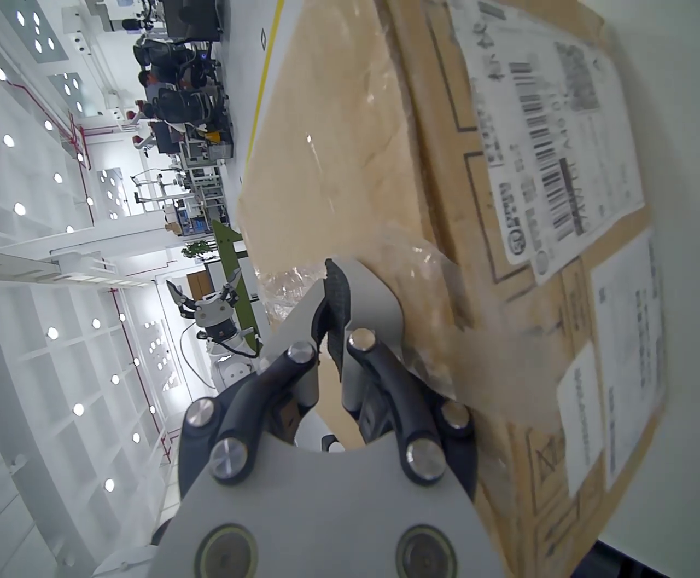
Prompt: The point at <160, 203> is how far from the camera, in meters?
Response: approx. 5.46 m

Prompt: The point at <97, 201> is how far from the camera, in meters?
Response: approx. 5.56 m

Prompt: The point at <161, 392> is how far from the camera, in meters?
Response: approx. 5.86 m

